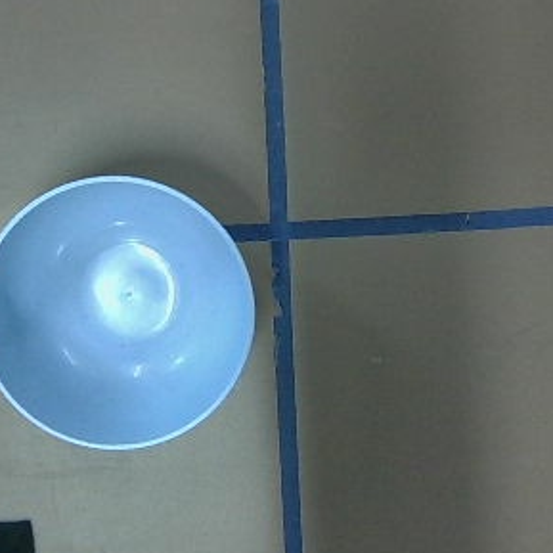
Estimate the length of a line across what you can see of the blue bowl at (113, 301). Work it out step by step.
True size ≈ 13.6 cm
Opposite edges: (114, 176), (114, 448)
Size in pixels = 448 − 176 = 272 px
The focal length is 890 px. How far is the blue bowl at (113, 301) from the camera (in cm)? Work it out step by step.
Distance from the camera = focal length × true size / size in pixels = 890 × 13.6 / 272 = 44.5 cm
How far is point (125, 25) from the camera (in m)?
0.47
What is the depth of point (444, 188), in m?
0.47
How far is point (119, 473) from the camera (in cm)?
49.6
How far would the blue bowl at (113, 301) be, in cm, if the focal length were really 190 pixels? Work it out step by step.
Distance from the camera = focal length × true size / size in pixels = 190 × 13.6 / 272 = 9.5 cm
